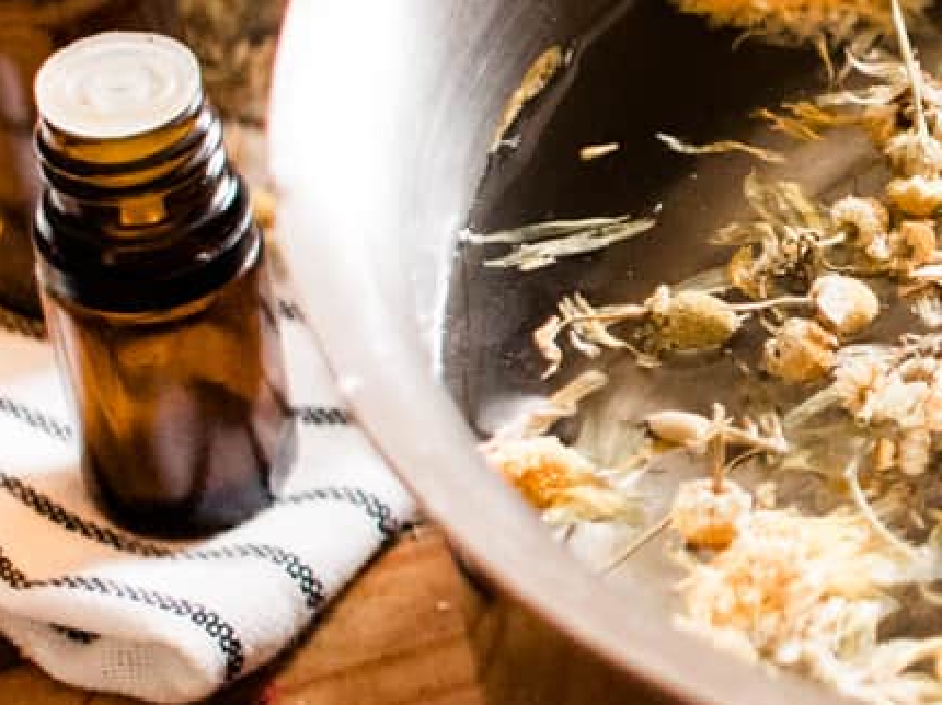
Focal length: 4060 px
The small amber bottle seen at <158, 292> sits forty centimetres from the camera.
Along its longest axis, the small amber bottle seen at <158, 292> measures five centimetres.
Edge to edge, the small amber bottle seen at <158, 292> spans two centimetres.
